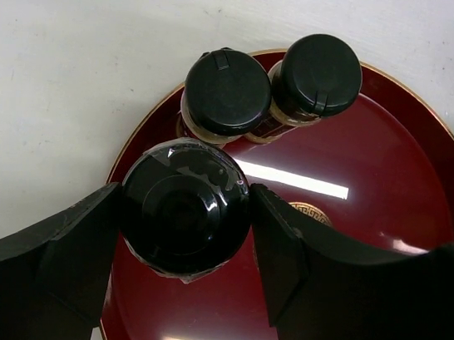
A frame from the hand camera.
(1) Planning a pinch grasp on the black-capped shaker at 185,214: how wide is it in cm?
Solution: 5.7 cm
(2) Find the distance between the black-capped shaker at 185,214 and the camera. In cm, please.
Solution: 12.5 cm
